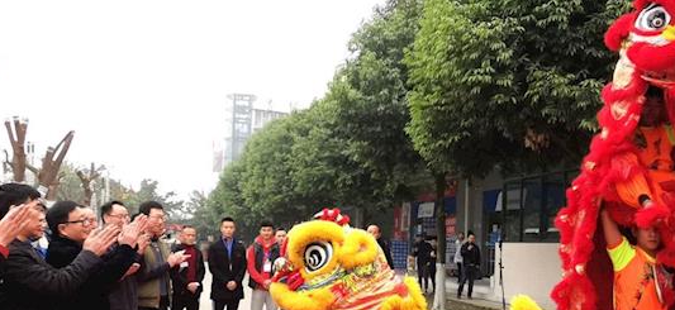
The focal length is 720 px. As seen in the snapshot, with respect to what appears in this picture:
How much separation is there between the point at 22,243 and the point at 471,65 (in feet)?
19.0

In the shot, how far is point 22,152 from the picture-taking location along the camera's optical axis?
12.7 meters

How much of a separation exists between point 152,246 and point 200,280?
2138 millimetres

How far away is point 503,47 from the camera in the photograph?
7.72 m

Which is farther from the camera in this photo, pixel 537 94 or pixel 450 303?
pixel 450 303

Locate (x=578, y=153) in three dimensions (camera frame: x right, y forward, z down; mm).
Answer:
(2981, 9041, -4)

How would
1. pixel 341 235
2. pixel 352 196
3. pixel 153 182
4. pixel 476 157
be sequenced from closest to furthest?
1. pixel 341 235
2. pixel 476 157
3. pixel 352 196
4. pixel 153 182

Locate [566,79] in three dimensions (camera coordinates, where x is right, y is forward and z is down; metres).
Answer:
(2.36, 7.57, -0.77)

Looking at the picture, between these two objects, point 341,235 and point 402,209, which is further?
point 402,209

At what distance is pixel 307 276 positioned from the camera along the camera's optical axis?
4.15 m

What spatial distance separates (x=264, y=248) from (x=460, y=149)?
293 centimetres

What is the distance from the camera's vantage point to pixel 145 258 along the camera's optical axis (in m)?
5.91

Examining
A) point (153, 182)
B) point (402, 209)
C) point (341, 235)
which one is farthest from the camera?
point (153, 182)

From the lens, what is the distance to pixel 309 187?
2202 centimetres

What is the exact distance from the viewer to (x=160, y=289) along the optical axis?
19.5 ft

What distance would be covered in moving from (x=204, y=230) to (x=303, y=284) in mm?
57034

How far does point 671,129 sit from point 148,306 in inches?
157

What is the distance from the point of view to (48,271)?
10.3ft

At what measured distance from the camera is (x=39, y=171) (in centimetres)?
1598

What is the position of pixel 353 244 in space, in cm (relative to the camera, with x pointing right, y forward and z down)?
(9, 414, 52)

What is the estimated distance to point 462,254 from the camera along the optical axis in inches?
649

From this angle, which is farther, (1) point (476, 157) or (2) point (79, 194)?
(2) point (79, 194)

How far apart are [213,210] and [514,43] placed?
4053 centimetres
